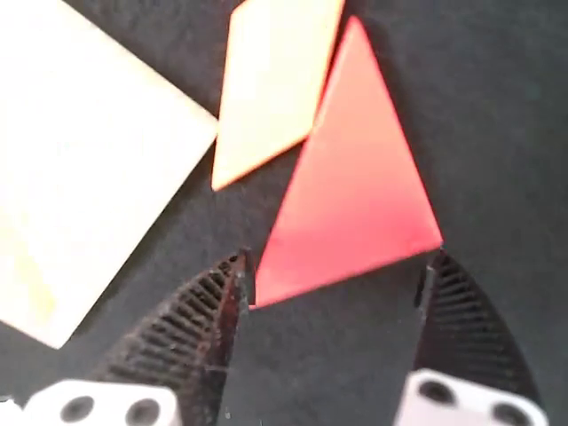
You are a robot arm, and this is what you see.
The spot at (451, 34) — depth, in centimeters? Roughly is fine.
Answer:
11 cm
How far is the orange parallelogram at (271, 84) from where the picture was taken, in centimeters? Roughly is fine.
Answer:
11 cm
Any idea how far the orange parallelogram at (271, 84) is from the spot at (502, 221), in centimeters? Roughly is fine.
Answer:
9 cm
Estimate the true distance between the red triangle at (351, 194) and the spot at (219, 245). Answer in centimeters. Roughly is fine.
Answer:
5 cm
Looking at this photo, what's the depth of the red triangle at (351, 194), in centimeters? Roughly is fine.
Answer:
13 cm
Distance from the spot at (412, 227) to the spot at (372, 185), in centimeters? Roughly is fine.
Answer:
2 cm
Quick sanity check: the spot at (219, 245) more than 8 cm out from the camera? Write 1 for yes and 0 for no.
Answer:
1
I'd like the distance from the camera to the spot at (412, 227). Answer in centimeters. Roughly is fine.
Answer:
13 cm
